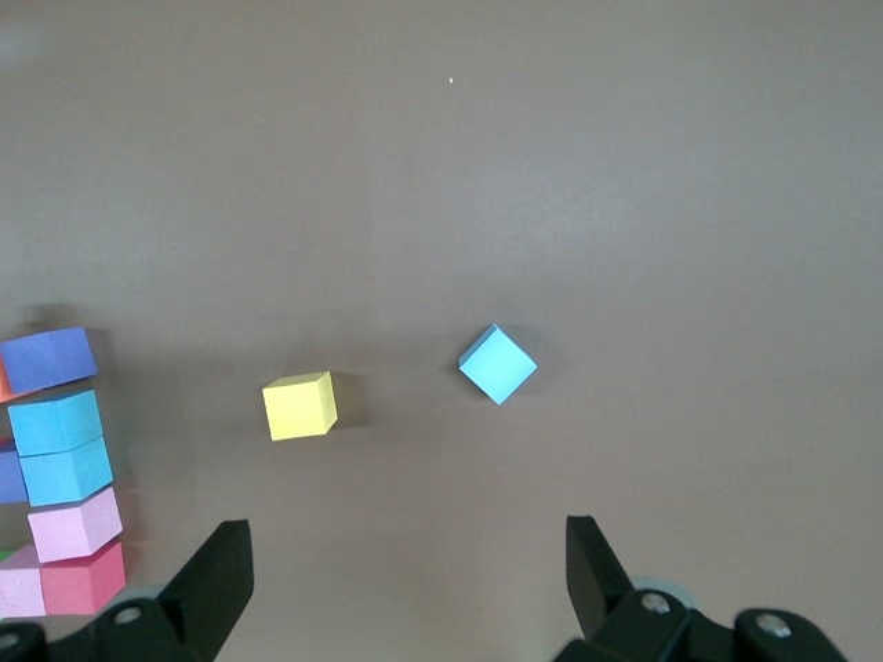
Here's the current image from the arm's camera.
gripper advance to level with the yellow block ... 41.9 cm
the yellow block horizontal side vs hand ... Left
